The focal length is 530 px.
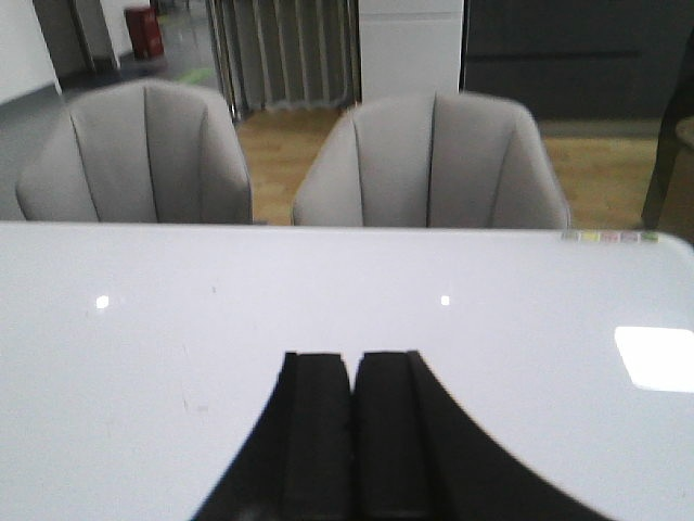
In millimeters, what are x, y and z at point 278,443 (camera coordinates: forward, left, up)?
(88, 11, -32)

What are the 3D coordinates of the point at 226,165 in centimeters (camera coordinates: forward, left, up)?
(108.6, 23.8, 16.7)

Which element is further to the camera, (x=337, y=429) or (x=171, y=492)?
(x=171, y=492)

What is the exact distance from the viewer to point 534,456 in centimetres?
50.3

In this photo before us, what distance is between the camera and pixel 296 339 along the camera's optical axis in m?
0.659

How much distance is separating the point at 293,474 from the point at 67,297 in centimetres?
77.6

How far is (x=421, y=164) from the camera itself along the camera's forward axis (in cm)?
100.5

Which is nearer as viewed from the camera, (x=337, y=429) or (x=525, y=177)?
(x=337, y=429)

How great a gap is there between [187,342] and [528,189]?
2.007 ft

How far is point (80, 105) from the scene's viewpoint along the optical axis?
1151 mm

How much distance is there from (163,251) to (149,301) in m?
0.135

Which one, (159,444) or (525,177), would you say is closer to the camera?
(159,444)

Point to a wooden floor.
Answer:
[287, 152]

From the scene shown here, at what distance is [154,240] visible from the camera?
890mm

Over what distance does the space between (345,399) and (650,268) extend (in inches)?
30.97

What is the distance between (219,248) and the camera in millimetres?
857

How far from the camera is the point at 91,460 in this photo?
52.1 centimetres

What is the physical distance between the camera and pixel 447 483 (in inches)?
3.00
